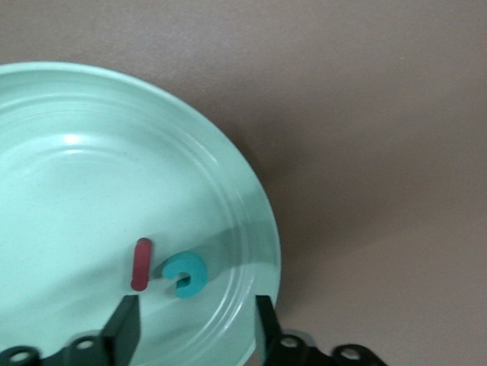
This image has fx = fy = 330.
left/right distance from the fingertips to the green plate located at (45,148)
left 3 in
